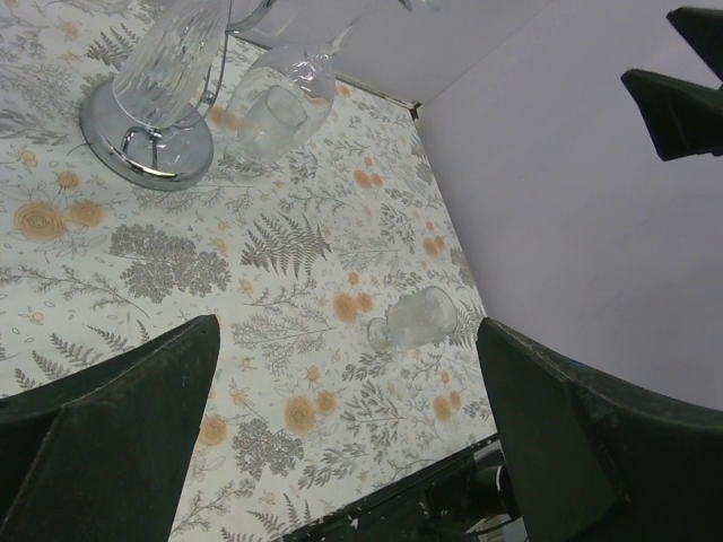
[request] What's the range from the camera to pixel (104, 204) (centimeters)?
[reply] 45.2
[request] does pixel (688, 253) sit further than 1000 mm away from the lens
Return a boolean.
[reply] False
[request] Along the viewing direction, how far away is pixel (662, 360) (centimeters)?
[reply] 70.5
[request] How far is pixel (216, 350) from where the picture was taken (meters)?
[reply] 0.148
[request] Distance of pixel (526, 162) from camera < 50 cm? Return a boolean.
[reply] False
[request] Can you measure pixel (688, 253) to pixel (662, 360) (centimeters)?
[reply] 17.5
